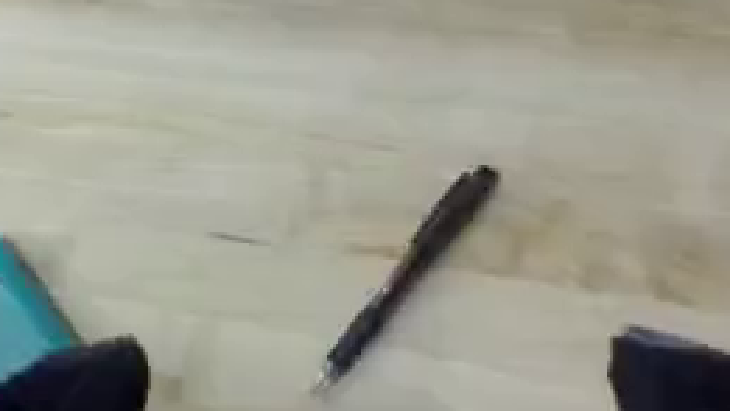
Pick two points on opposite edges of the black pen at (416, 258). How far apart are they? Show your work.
Real size ≈ 14.1 cm
Endpoints: (313, 388), (489, 167)
Apparent size = √((489 − 313)² + (388 − 167)²) = 283 px
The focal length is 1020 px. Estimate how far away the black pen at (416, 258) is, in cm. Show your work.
Depth = focal length × real size ÷ apparent size = 1020 × 14.1 ÷ 283 = 50.8 cm
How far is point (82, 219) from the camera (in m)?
0.569
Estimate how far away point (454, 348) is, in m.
0.497
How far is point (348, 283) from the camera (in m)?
0.520
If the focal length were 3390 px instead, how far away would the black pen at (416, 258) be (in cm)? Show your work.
Depth = focal length × real size ÷ apparent size = 3390 × 14.1 ÷ 283 = 168.9 cm
